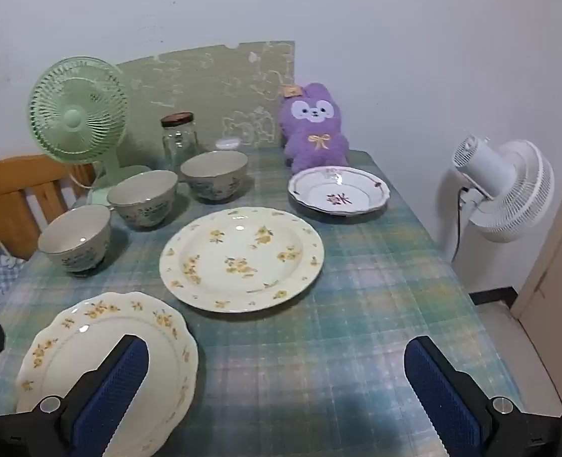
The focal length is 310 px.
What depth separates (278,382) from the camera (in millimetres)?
265

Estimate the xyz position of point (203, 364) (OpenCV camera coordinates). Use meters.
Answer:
(-0.078, 0.136, 0.283)

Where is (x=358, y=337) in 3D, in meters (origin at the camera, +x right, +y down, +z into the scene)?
(0.082, 0.114, 0.304)

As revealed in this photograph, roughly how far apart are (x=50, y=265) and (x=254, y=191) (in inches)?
15.87

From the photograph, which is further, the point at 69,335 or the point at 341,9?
the point at 341,9

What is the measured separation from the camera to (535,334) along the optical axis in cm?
94.6

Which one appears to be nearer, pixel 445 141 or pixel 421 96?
pixel 421 96

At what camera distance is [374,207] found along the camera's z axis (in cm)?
46.4

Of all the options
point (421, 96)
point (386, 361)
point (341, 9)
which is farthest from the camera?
point (421, 96)

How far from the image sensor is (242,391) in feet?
0.846

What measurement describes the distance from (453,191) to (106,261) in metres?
0.923

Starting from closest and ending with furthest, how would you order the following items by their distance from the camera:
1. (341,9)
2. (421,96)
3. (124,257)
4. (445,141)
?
(124,257) < (341,9) < (421,96) < (445,141)

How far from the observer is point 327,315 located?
0.331 m

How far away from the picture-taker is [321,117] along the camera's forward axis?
2.010ft

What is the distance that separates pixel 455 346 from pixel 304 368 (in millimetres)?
167

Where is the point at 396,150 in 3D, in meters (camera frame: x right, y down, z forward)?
(0.307, -0.211, 0.770)

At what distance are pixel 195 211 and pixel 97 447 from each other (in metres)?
0.495

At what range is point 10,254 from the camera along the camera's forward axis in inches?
31.94

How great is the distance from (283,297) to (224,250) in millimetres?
143

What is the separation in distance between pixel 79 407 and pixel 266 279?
0.317m

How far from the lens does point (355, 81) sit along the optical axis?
66.6 centimetres

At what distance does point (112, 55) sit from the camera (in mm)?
576

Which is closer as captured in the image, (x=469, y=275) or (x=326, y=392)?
(x=326, y=392)
